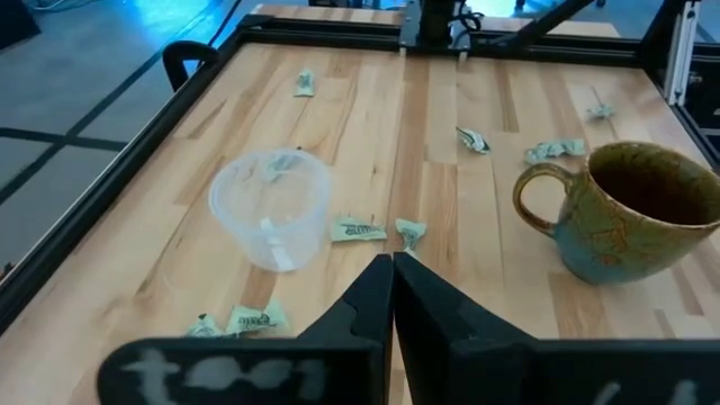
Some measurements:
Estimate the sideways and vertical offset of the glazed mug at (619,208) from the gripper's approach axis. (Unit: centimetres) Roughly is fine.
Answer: Shift 18 cm right and 4 cm down.
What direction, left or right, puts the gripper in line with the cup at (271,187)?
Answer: Going by the photo, left.
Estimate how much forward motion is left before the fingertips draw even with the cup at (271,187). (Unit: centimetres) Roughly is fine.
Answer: Approx. 27 cm.
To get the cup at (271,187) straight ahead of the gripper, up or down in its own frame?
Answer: It's down.
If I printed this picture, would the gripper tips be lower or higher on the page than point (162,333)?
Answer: In the picture, the gripper tips appear higher than point (162,333).
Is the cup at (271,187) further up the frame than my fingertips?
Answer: Yes.
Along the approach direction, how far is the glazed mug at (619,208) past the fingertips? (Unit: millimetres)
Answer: About 156 mm.
